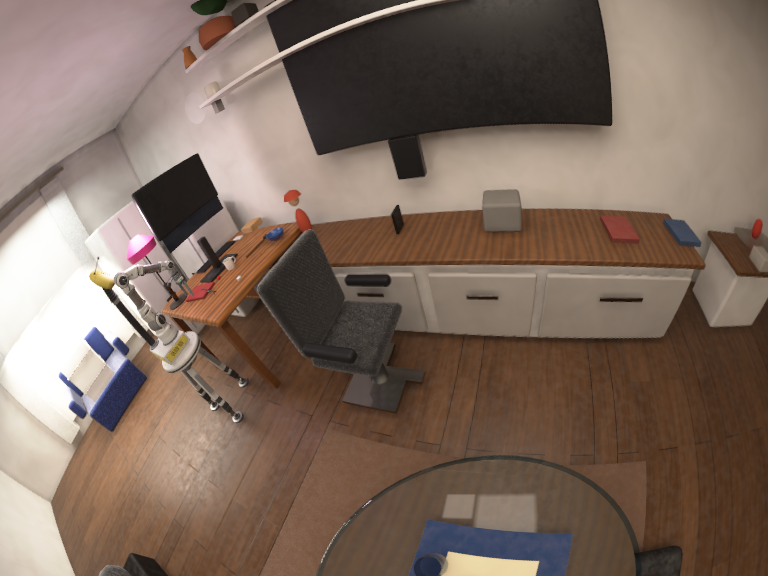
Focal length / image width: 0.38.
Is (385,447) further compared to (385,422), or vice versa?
(385,422)

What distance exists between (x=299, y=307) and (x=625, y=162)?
82.31 inches

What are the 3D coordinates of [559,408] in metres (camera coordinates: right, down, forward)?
(0.965, 0.662, 1.299)

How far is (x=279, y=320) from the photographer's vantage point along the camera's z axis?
1.22 m

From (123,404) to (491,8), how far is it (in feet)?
14.52

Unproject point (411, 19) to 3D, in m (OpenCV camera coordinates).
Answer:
(0.141, -1.377, 1.033)

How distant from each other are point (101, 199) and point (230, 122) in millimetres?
2341

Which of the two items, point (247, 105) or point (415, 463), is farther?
point (247, 105)

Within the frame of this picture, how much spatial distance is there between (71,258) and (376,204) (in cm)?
363.2

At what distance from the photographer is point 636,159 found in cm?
119.6

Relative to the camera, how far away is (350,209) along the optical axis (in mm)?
2226

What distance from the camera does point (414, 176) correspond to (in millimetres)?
1696

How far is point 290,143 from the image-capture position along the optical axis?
1952mm

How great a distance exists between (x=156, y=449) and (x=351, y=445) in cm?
184.5

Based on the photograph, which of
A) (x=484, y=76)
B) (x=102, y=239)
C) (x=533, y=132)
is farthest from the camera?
(x=102, y=239)

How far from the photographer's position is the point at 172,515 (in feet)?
3.96

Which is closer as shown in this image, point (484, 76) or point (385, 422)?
point (484, 76)

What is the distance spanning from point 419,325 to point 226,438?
1.62m

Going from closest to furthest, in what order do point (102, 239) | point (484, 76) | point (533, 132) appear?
point (484, 76)
point (533, 132)
point (102, 239)

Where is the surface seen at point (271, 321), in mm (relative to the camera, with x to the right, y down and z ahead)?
(-1060, 316, 2585)

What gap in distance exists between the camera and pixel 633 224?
1.26 m

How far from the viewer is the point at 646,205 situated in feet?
4.40

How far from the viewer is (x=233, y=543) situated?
1073mm
